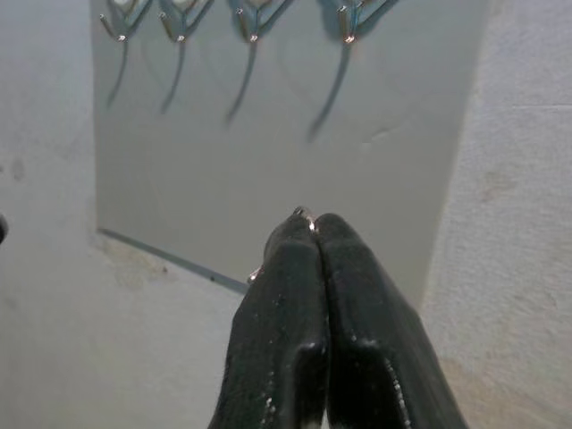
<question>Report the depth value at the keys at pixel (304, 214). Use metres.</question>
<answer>That's 0.107 metres.</answer>
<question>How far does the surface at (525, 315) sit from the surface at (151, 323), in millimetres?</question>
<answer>Estimated: 301 millimetres.</answer>
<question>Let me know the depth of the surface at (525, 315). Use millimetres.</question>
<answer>Roughly 184 millimetres from the viewpoint.</answer>
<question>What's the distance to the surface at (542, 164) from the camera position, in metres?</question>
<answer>Roughly 0.169 metres from the viewpoint.</answer>
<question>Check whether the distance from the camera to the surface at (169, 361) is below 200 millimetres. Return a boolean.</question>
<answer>False</answer>
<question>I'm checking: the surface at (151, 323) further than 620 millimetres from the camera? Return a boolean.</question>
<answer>False</answer>
